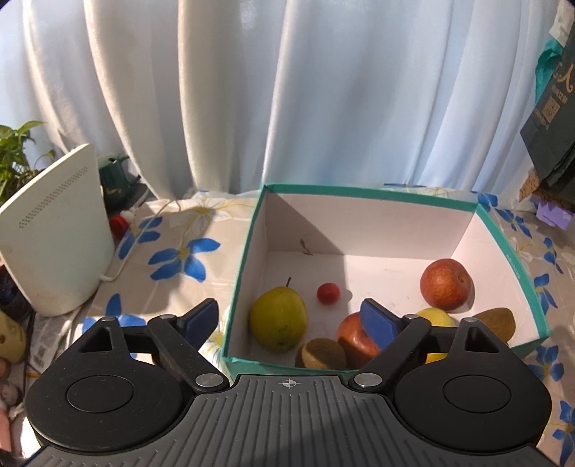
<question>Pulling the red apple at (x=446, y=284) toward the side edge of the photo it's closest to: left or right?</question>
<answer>right</answer>
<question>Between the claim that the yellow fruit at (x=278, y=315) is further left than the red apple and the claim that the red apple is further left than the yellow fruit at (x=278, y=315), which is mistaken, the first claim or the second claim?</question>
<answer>the second claim</answer>
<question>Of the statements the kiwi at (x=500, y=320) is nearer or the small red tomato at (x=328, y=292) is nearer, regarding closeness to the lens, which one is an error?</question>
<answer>the small red tomato is nearer</answer>
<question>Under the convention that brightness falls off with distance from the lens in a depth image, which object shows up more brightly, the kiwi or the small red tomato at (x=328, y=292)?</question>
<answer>the kiwi</answer>
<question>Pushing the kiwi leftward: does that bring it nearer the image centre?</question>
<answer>yes</answer>
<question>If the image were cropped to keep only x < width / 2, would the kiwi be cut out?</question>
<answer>yes</answer>
